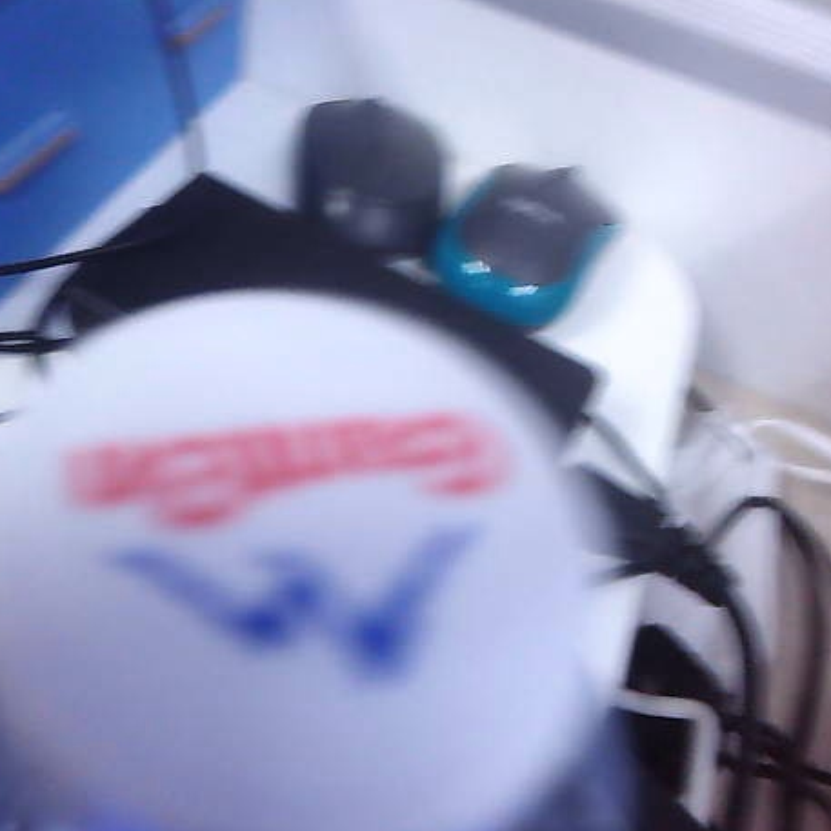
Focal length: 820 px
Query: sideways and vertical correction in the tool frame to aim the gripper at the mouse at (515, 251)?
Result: Right: 7.0 cm, down: 2.8 cm
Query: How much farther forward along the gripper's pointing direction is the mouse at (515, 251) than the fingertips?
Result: 21.7 cm
